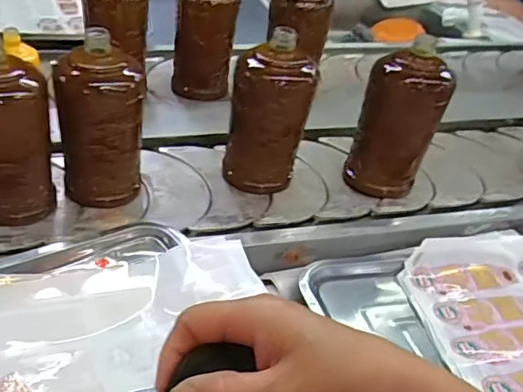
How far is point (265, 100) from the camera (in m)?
0.592
